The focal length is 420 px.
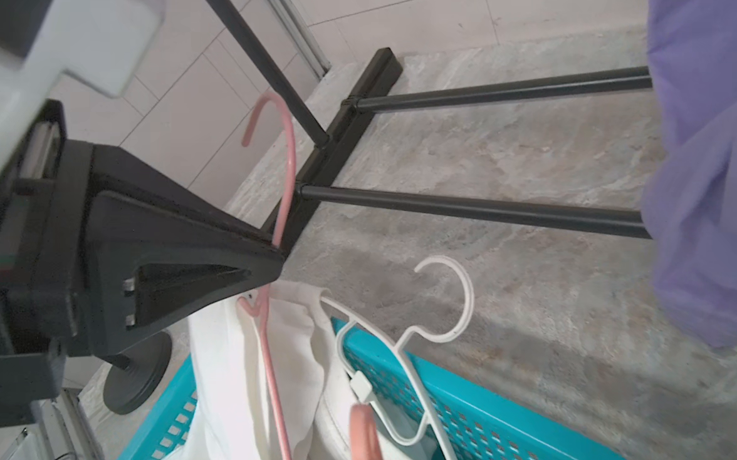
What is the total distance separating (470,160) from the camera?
0.494 m

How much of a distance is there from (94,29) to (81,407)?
71.0cm

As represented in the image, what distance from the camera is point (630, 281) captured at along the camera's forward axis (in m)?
0.320

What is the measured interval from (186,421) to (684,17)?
0.462m

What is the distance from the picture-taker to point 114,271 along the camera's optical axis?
14.7 cm

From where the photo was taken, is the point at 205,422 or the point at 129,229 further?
the point at 205,422

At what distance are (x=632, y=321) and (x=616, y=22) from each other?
1.173 ft

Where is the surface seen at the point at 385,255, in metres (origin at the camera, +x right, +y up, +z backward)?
(0.018, -0.029, -0.477)

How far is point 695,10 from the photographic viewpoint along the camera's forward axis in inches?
9.56

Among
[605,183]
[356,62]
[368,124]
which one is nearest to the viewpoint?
[605,183]

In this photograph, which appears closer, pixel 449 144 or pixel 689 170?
pixel 689 170

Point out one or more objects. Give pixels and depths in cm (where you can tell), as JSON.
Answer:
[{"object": "white hanger", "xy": [468, 301]}, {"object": "lifted t-shirt", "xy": [226, 436], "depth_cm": 27.4}]

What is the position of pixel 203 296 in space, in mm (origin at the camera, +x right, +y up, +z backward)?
(-77, -29, -196)

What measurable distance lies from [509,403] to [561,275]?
0.560 feet

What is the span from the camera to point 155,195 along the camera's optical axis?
15.8 cm

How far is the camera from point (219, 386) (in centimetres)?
27.6

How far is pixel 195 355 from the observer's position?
0.938ft

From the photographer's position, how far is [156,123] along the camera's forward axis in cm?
73.1
